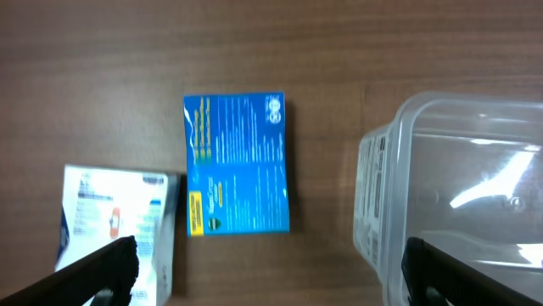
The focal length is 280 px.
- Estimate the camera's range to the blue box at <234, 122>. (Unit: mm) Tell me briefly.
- From the viewpoint of this photo, the blue box at <234, 122> is 218 millimetres away.
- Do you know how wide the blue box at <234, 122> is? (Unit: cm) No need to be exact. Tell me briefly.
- The real width of the blue box at <234, 122> is roughly 8 centimetres.
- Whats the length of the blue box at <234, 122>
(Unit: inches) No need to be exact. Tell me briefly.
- The longest side of the blue box at <234, 122> is approximately 4 inches.
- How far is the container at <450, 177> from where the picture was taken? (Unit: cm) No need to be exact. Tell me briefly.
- The container at <450, 177> sits 25 centimetres from the camera.
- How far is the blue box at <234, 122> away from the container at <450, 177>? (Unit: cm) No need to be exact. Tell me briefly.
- Straight-line distance, the blue box at <234, 122> to the container at <450, 177>: 20 centimetres.
